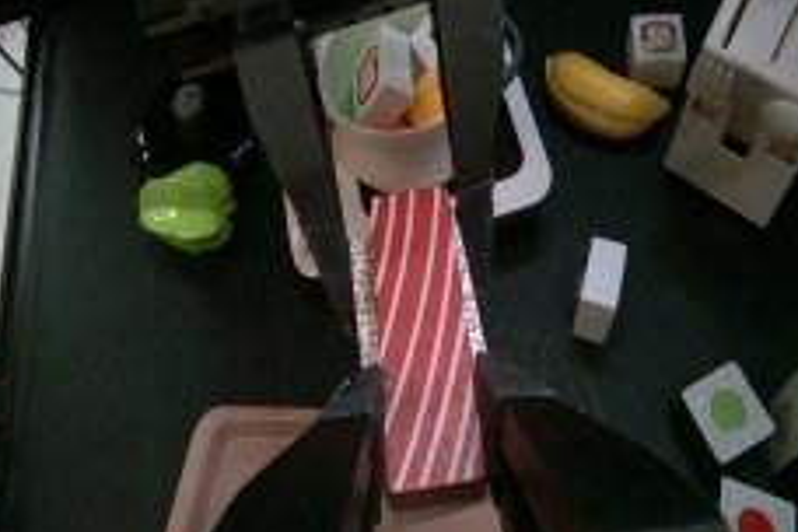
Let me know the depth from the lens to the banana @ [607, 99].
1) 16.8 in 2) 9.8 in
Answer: 1)
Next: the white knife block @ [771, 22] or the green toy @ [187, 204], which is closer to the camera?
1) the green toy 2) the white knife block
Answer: 2)
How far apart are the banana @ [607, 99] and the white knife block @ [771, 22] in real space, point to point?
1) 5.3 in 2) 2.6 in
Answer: 1)
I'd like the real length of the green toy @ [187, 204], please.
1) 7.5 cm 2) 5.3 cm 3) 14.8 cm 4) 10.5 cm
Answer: 1)
